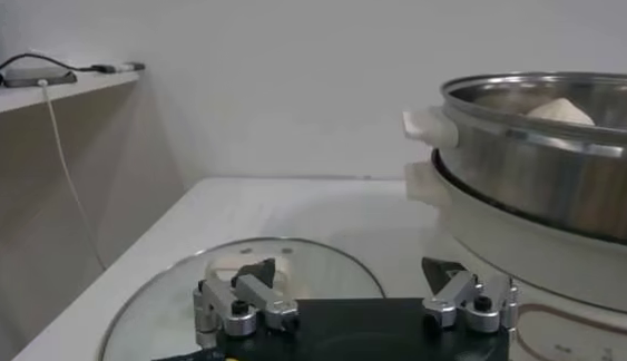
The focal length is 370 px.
In the real scene, pixel x=350, y=238 and pixel x=50, y=271 are separated by 78.0 cm, point to point.
The difference in camera distance, pixel x=50, y=271 minus pixel x=365, y=286, is 47.4 cm.
The estimated depth of pixel x=313, y=205 from the camera is 61.1 cm.
From the lens, pixel x=401, y=19 is about 58.5 cm away.
The depth of pixel x=350, y=238 is 51.3 cm.
The depth of pixel x=321, y=5 is 59.5 cm.
